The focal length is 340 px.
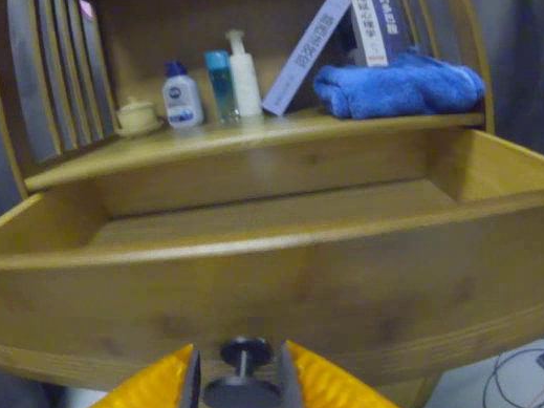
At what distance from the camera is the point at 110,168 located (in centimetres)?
33.1

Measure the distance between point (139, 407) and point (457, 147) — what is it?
404 mm

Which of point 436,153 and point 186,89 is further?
point 186,89

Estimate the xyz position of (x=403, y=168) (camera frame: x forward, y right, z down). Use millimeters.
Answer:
(456, 184, -58)

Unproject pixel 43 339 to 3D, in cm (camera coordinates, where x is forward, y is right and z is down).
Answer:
(16.0, -13.8, 9.4)

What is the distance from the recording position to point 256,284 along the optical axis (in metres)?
0.14

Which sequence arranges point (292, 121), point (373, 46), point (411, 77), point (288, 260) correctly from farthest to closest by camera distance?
point (373, 46) > point (292, 121) > point (411, 77) > point (288, 260)

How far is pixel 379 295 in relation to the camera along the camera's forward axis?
0.14m

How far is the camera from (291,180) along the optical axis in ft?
1.51

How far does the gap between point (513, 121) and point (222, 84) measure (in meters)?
0.74

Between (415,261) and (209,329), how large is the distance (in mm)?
100

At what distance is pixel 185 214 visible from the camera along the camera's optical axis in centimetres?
46.2

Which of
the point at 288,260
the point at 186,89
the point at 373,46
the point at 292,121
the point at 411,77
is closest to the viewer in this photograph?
the point at 288,260

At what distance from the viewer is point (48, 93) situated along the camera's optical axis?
39.0cm

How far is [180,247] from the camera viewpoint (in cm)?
13.6

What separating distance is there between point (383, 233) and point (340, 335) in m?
0.06

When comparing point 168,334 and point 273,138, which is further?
point 273,138

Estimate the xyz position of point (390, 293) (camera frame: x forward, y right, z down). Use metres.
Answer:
(0.142, 0.054, 0.044)

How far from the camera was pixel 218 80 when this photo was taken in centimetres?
55.5

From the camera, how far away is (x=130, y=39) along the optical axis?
0.59 metres

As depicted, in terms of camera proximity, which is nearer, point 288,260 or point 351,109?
point 288,260

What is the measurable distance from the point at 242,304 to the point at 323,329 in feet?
0.14

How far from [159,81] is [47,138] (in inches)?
12.35
